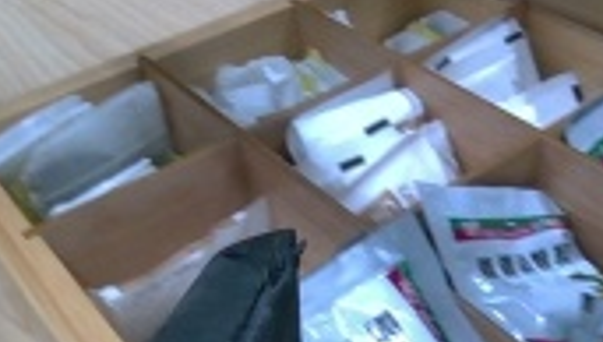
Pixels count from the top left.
Checking: how far is the surface at (460, 37) from the surface at (192, 245)? [millimeters]
Answer:
132
What's the spatial distance between the surface at (255, 132) and the surface at (442, 118)? [millimeters]
Answer:
68
Need to know how much deeper the surface at (541, 72) is than the surface at (583, 220). [millimeters]
Answer:
84
I want to know how far the surface at (460, 37) is from the camera. [millimeters]
Answer:
298
Depth of the surface at (428, 86) from the viewer? [millimeters]
Answer:
279
Estimate depth: the surface at (442, 118). [millimeters]
Answer:
277
Estimate the true distance between the surface at (583, 220) and the surface at (541, 72). [millimeters]
Answer:
103
